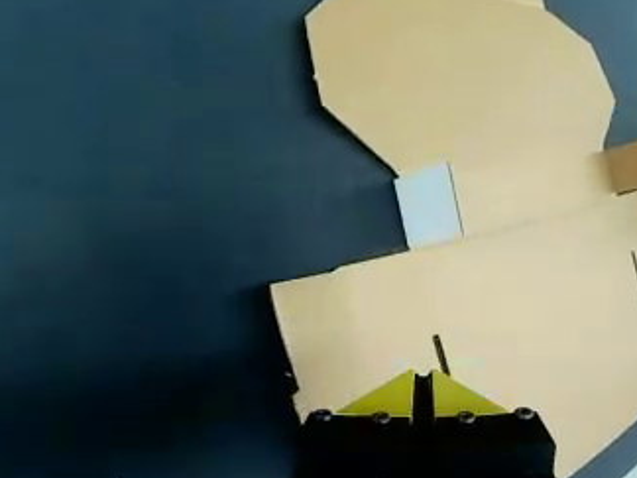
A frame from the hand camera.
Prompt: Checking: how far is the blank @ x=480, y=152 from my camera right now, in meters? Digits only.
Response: 0.23

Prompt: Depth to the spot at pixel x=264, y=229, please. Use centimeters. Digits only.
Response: 20

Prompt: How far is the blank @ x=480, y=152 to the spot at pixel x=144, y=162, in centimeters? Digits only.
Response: 19

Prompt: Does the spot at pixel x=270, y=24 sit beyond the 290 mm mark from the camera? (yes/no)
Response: No

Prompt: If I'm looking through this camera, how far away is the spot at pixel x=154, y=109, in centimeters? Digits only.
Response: 19

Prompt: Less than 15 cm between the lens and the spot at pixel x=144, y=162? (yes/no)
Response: No

